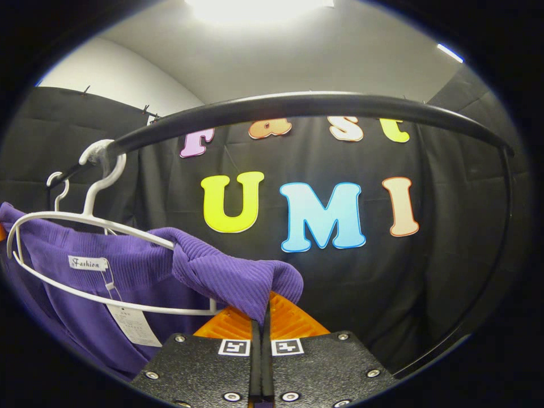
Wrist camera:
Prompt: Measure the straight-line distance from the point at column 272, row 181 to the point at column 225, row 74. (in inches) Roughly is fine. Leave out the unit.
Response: 76

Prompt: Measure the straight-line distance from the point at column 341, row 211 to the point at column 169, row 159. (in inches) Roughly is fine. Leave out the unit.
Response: 39

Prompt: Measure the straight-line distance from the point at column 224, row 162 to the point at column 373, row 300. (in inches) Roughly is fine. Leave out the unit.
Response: 39

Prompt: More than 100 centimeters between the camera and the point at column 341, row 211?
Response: no

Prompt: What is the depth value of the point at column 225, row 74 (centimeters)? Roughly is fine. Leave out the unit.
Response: 161

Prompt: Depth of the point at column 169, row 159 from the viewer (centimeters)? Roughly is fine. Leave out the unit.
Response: 93

